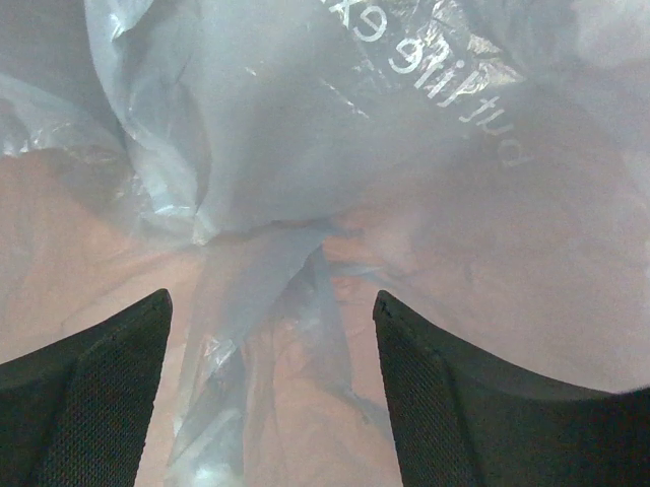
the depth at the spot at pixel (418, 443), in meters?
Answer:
0.100
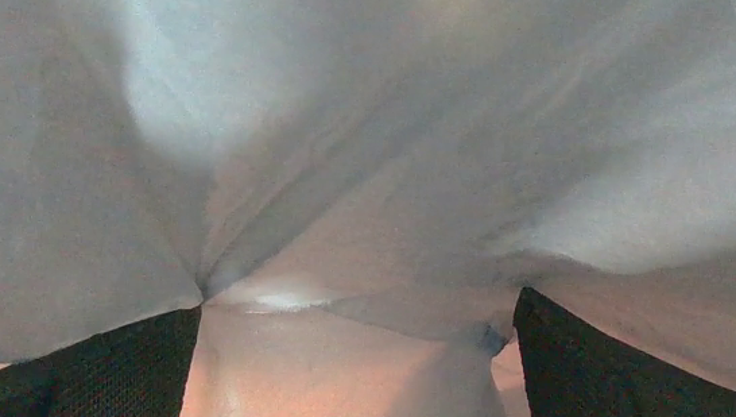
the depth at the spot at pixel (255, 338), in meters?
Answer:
0.156
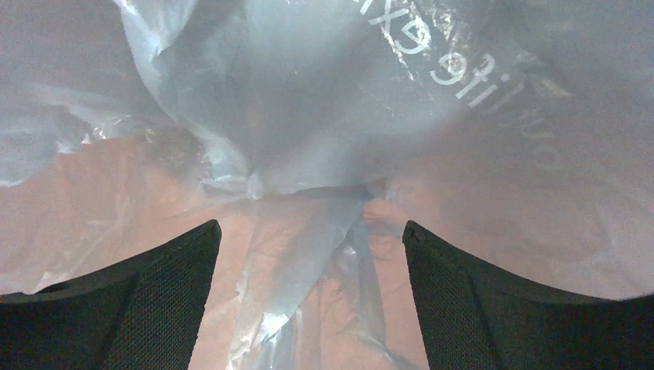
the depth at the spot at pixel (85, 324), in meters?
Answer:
0.065
